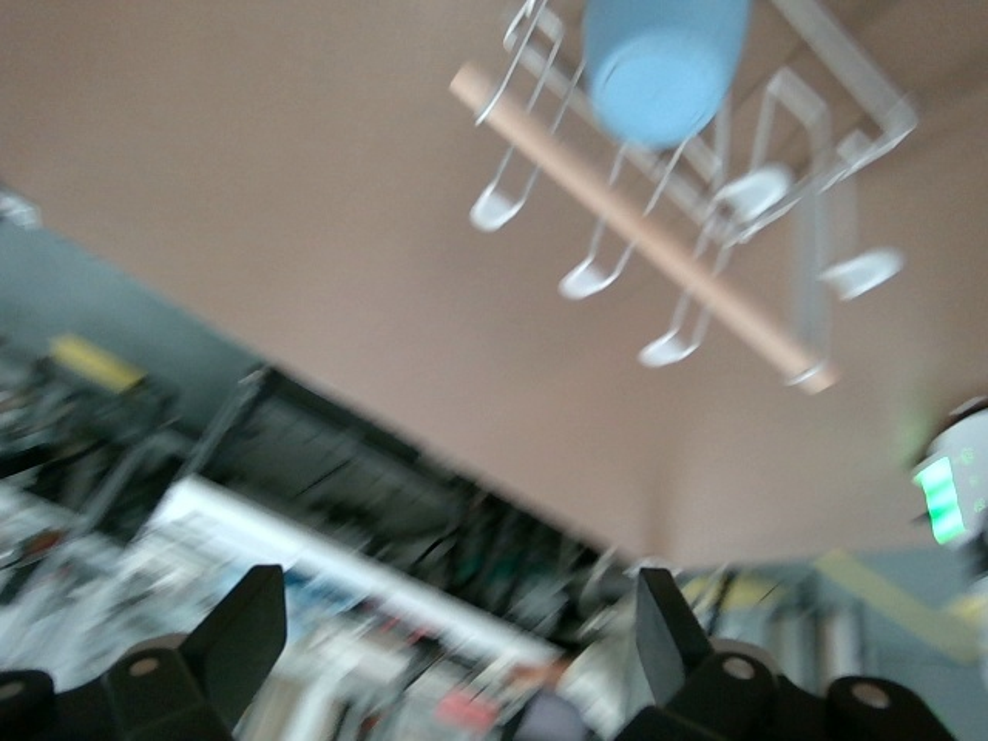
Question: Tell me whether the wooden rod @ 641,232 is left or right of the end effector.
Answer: right

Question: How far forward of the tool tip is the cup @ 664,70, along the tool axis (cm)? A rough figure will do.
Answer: 8

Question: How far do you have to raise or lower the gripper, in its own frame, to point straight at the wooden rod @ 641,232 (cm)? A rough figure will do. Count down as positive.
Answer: -12

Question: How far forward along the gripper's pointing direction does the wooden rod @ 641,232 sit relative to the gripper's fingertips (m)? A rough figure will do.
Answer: 0.12

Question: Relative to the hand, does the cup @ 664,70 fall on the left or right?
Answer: right

